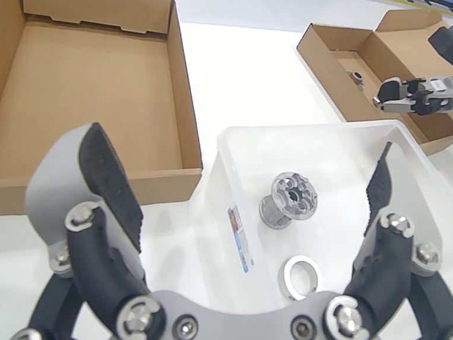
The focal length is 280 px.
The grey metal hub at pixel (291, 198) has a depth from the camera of 32.9 cm.
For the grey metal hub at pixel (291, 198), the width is 7.0 cm.
